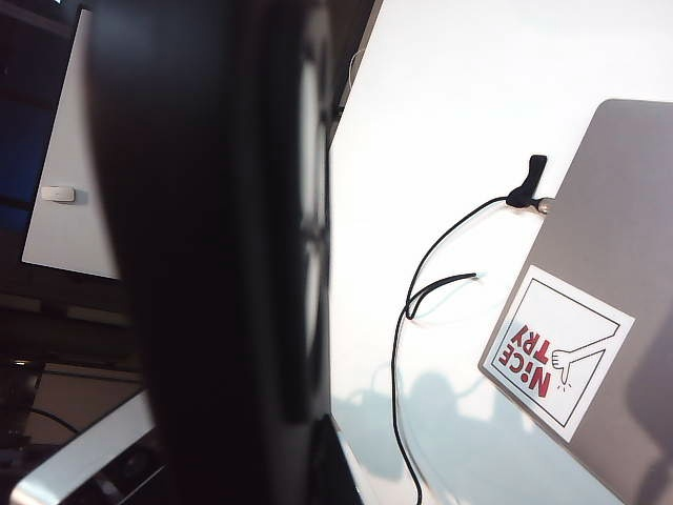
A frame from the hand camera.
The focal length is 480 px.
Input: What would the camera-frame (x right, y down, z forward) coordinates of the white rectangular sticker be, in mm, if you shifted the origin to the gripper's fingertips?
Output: [160, 24, 238]
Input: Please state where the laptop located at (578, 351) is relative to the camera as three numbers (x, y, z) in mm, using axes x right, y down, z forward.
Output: [157, 67, 319]
